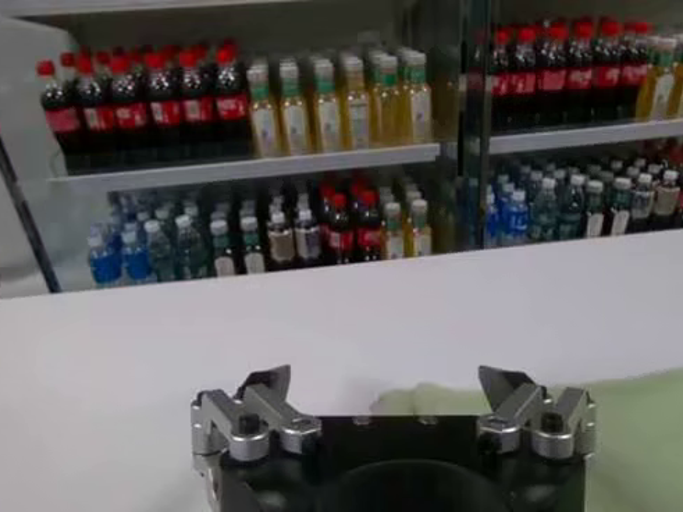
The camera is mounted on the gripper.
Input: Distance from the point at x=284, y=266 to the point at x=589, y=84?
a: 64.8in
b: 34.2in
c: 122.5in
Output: b
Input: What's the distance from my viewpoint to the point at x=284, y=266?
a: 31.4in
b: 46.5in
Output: b
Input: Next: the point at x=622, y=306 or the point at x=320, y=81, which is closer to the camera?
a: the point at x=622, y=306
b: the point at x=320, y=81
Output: a
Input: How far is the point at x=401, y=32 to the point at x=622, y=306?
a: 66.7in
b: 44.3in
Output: b
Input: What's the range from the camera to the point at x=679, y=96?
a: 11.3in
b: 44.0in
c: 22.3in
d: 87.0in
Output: b
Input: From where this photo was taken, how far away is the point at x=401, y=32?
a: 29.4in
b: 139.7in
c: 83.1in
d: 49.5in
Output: d
